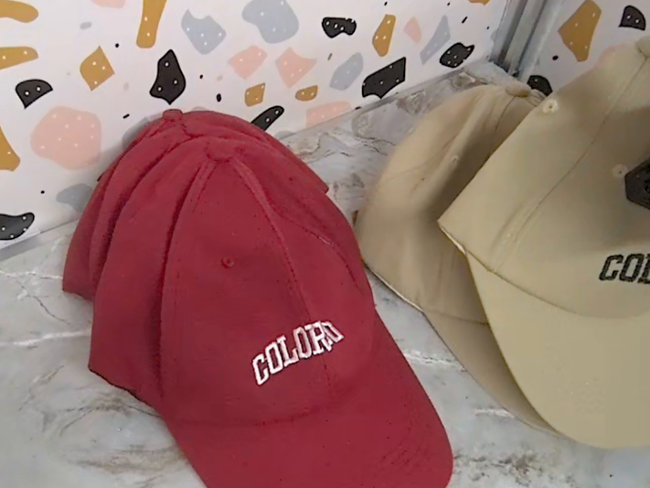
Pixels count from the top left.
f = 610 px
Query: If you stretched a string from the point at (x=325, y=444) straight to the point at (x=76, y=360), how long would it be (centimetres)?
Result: roughly 17.9 centimetres
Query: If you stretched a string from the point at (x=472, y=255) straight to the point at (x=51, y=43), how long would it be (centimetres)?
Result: roughly 31.0 centimetres
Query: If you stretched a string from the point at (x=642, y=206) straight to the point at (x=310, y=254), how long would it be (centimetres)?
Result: roughly 18.5 centimetres
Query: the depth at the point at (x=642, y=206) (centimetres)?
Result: roughly 38.0 centimetres
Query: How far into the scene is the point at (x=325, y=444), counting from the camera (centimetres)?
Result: roughly 36.1 centimetres
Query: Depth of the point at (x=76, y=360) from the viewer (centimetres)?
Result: roughly 39.9 centimetres
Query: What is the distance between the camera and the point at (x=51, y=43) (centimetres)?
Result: roughly 40.0 centimetres
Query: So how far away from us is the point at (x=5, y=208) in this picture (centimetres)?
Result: roughly 45.2 centimetres
